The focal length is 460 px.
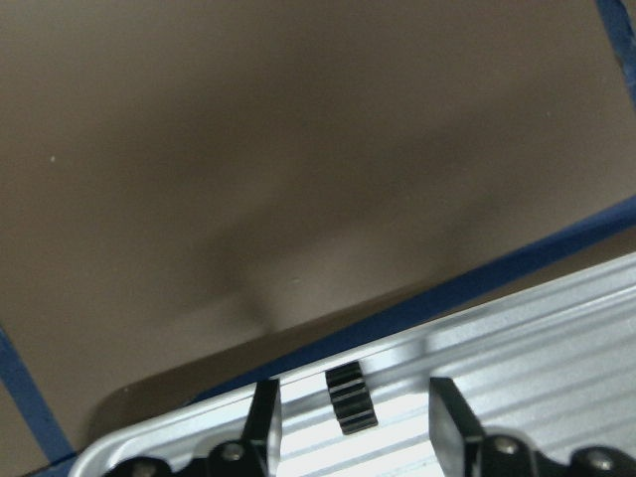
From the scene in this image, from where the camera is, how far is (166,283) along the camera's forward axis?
6.43 inches

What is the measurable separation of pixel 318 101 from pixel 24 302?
4.92 inches

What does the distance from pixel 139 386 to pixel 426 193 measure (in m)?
0.124

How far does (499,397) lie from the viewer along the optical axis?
169mm

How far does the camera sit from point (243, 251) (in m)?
0.163

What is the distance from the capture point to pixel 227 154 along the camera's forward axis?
159mm

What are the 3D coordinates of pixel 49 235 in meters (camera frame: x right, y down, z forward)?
(-0.094, -0.001, 0.160)

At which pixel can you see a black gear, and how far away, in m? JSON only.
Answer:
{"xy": [351, 410], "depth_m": 0.150}

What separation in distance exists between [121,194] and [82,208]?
0.56 inches

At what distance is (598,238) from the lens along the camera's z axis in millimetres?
165

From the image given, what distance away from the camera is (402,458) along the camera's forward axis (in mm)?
171

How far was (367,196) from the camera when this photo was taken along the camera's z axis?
0.161 meters

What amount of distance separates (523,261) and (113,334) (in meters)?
0.149

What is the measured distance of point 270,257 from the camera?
0.163 meters

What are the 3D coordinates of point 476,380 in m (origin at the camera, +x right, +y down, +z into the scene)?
(0.057, 0.052, 0.168)
